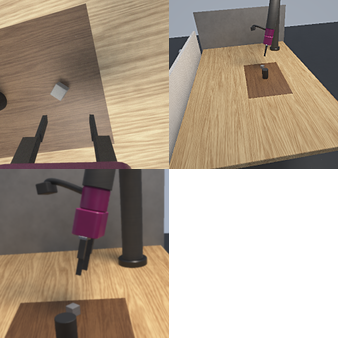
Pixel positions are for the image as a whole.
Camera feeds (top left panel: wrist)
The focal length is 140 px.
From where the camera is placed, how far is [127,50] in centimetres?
24.4

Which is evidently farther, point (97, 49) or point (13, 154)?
point (13, 154)

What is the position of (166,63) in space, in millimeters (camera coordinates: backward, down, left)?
(-241, -35, -135)

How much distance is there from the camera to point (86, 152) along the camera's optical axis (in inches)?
11.25

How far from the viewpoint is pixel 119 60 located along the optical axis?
0.248m

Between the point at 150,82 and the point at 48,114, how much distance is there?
0.634 feet

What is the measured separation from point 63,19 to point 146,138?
258 mm

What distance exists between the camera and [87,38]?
24.6 cm

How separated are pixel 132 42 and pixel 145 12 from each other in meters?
0.048

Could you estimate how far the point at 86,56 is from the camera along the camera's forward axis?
25.1 cm

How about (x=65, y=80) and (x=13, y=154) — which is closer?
(x=65, y=80)

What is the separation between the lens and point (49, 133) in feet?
0.937

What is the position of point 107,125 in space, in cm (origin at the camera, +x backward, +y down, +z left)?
(-27.0, 7.7, -4.3)

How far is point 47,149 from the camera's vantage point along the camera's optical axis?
292 millimetres

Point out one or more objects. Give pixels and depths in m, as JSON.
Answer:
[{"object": "cube", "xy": [59, 91], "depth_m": 0.244}]

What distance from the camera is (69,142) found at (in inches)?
11.21

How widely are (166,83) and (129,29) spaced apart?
0.110 meters
